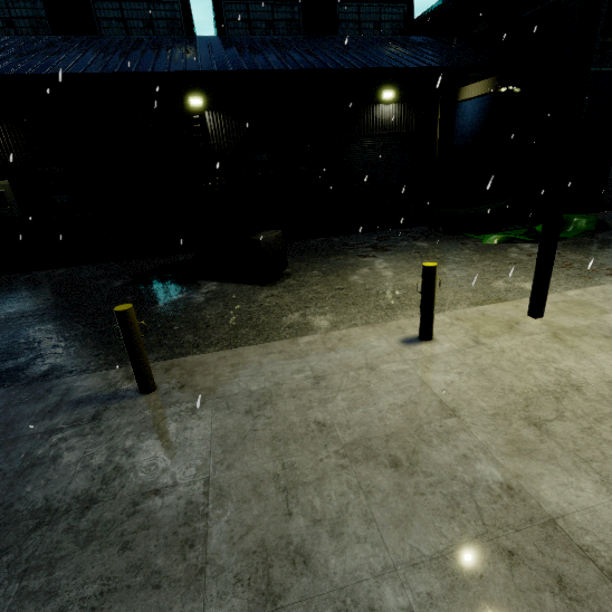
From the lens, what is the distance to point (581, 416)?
3.63 m

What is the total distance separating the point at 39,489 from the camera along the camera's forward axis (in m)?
3.42

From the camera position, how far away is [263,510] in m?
2.98

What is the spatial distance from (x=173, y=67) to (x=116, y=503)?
12833 mm

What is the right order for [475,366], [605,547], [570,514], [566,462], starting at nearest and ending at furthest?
[605,547] → [570,514] → [566,462] → [475,366]

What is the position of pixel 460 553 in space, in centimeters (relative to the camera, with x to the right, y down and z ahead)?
(111, 178, 250)

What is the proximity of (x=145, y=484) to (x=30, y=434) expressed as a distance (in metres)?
1.84

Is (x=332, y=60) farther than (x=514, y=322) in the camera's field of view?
Yes

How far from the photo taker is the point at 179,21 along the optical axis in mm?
18239

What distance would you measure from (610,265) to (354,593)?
382 inches

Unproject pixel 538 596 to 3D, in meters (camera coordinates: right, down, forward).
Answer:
(1.49, 1.86, 2.20)

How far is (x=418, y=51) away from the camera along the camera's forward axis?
1472cm

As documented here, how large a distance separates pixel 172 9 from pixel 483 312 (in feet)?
69.5

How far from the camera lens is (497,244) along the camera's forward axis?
11.0 meters

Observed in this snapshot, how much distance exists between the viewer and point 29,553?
2.84 meters

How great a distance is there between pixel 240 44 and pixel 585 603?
18507 mm

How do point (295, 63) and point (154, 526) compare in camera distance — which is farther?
point (295, 63)

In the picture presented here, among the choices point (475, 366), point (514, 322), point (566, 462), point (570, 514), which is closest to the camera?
point (570, 514)

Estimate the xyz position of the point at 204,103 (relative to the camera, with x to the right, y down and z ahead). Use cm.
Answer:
(-466, -940, 1694)

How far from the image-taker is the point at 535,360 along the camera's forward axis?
4653 mm

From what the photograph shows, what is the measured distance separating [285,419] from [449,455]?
5.72ft

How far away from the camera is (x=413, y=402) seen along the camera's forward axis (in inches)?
161

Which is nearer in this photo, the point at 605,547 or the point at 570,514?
the point at 605,547
